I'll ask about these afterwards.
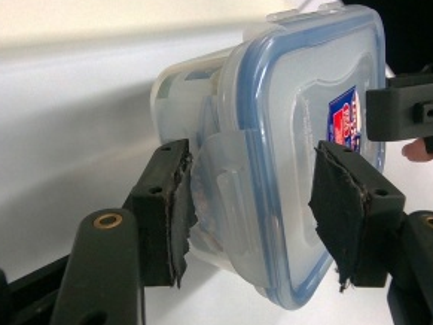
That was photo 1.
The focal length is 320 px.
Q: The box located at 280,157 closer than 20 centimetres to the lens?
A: Yes
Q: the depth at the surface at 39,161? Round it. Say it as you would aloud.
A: Fourteen centimetres
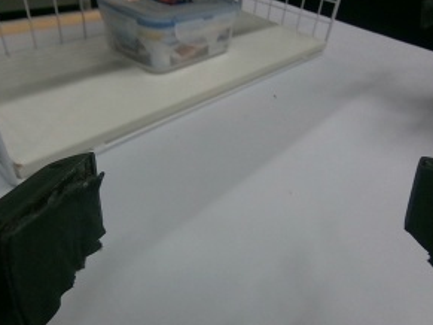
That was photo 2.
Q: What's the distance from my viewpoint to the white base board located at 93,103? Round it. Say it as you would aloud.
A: Twenty-five centimetres
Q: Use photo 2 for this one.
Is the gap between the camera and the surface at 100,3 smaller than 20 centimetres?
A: No
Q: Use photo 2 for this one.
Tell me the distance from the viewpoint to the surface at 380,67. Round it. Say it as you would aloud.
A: Forty-one centimetres
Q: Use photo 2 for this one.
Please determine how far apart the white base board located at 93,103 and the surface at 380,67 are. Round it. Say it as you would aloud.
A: Thirty-six centimetres
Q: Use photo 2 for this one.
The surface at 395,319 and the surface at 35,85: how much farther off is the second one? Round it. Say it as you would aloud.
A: Ten centimetres
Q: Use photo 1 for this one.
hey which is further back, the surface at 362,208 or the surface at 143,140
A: The surface at 143,140
